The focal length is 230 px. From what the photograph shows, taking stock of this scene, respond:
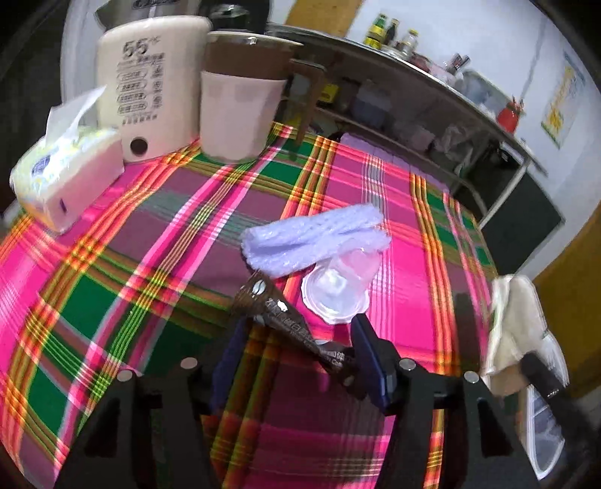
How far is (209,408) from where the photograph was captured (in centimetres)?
6.0

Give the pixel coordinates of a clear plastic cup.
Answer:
[335, 289]

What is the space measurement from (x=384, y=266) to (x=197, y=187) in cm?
17.1

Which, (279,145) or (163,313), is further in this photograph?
(279,145)

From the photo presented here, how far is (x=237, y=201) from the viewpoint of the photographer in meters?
0.18

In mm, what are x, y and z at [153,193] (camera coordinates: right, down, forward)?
(-122, -55, 164)

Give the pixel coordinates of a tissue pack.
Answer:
[68, 176]

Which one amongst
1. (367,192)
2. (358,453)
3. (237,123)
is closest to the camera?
(358,453)

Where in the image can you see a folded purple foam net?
[315,240]

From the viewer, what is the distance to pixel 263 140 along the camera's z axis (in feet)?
0.72

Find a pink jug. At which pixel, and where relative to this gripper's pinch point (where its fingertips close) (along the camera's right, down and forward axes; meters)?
(236, 109), offset (-0.053, -0.166, 0.038)

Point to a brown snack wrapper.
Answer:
(278, 312)

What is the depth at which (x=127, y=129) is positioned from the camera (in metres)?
0.16

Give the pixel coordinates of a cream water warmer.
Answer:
[151,82]

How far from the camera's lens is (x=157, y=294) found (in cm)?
11.8

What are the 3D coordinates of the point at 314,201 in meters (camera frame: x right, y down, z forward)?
(0.016, -0.053, 0.208)

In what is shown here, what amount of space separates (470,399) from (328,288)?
11.0 centimetres

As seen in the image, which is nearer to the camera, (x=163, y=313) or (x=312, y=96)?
(x=163, y=313)

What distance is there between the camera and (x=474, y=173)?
0.85 meters

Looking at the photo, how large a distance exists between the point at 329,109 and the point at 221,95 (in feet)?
3.03

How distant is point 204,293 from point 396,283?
0.14 meters

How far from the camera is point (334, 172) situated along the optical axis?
0.833ft

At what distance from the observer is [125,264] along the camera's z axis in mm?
122
